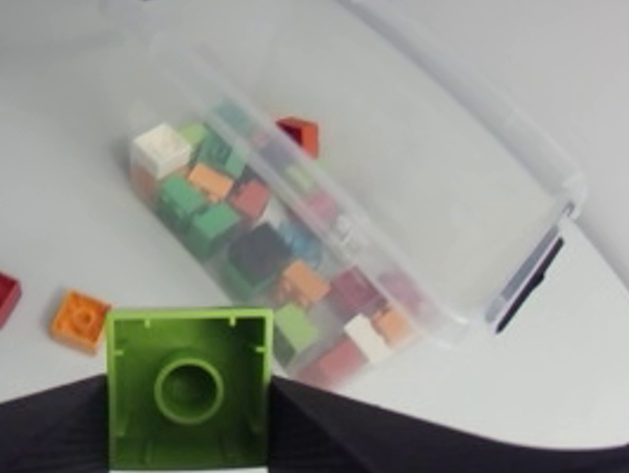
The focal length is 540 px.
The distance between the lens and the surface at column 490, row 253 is 15.1 in.
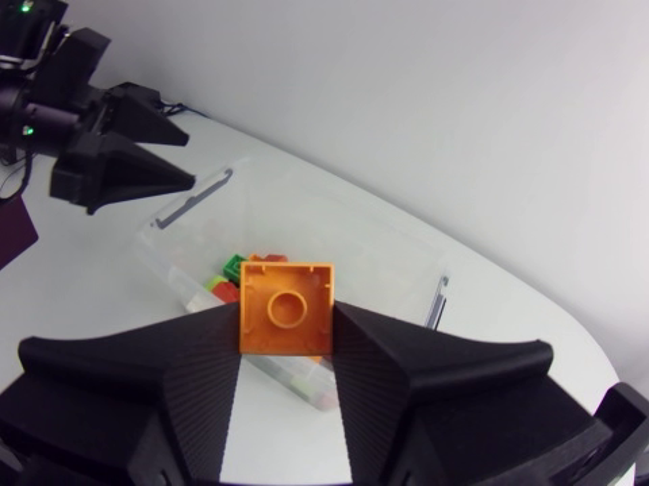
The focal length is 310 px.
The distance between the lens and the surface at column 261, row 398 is 13.3 in.
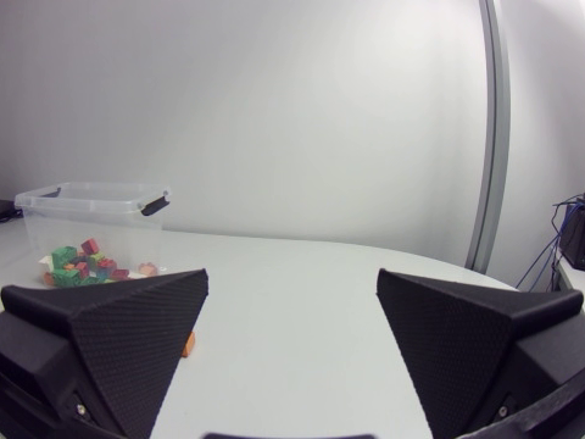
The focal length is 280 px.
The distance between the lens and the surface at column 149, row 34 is 25.4 in.
